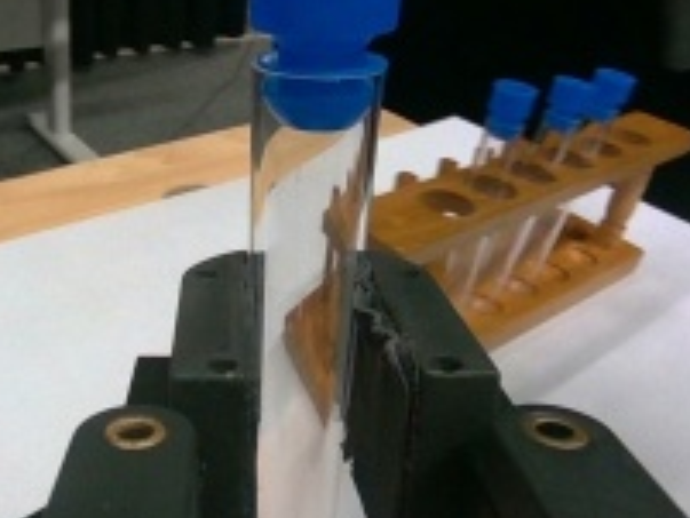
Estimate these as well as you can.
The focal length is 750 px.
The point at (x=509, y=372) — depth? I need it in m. Maybe 0.359 m.
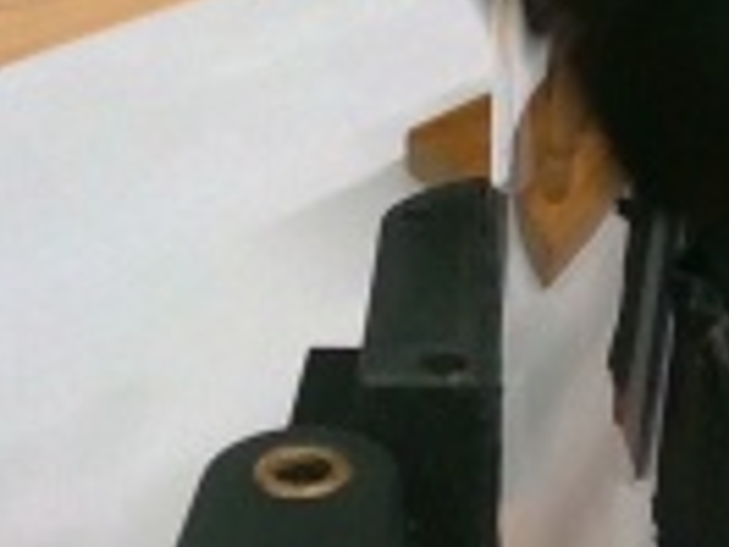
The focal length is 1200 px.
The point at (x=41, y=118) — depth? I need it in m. Maybe 0.379 m.
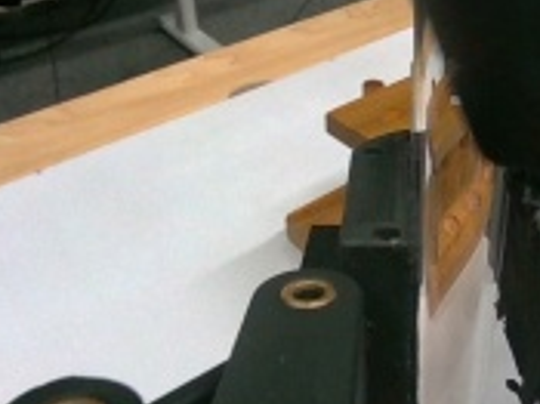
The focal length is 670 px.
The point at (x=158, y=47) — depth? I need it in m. Maybe 1.912 m.
